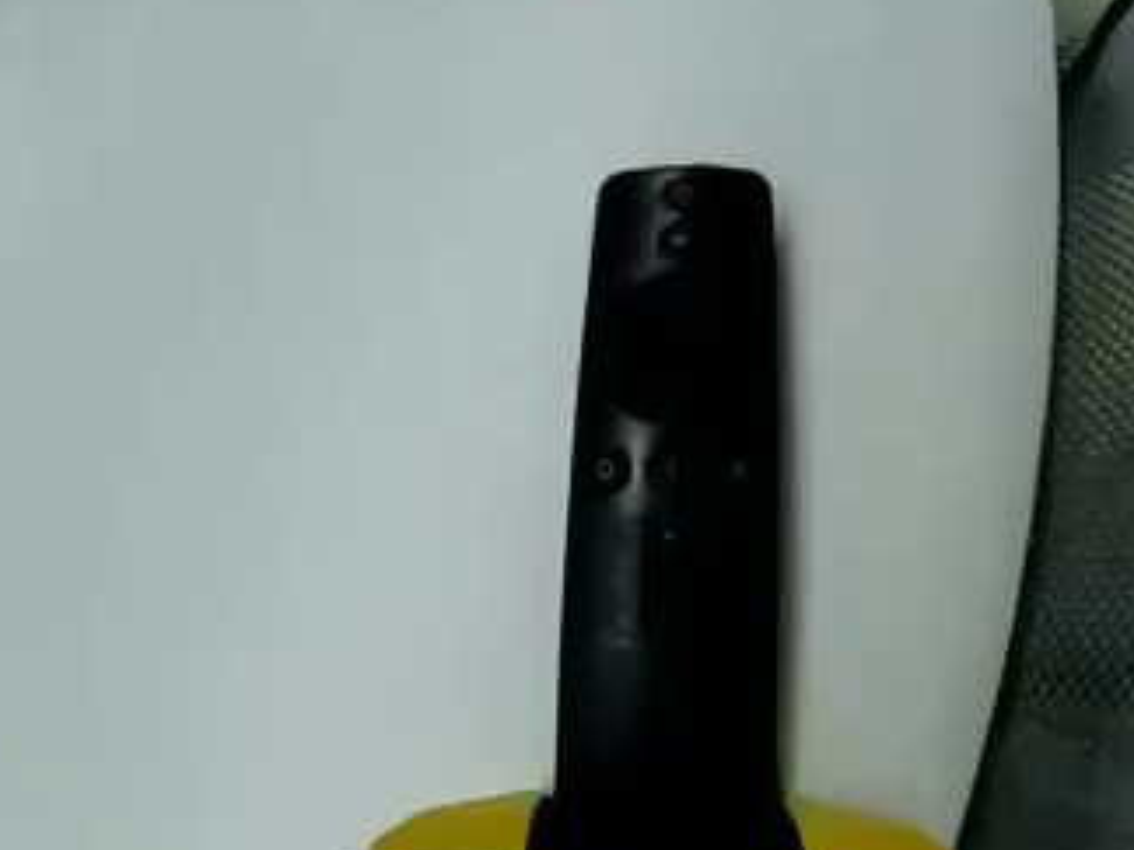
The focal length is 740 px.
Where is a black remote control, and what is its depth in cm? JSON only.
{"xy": [663, 816], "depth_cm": 10.3}
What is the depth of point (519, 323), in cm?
15.8
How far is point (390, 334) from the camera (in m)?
0.159
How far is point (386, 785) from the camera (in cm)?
12.8
